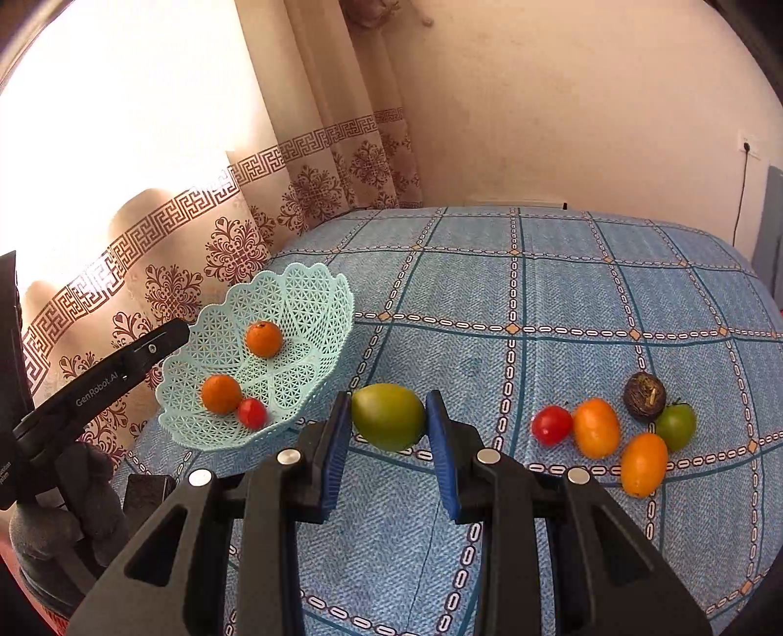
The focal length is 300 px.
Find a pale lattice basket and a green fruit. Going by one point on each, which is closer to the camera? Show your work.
Pale lattice basket: pixel (311, 303), depth ≈ 31.5 cm
Green fruit: pixel (387, 411), depth ≈ 10.5 cm
Depths: 10.5 < 31.5
Closer to the camera: green fruit
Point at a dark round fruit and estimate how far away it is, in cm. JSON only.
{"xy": [637, 394], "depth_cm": 16.2}
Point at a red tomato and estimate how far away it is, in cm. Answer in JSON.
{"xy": [550, 427], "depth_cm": 16.8}
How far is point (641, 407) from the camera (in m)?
0.15
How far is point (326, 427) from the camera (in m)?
0.10
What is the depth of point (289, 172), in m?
0.59
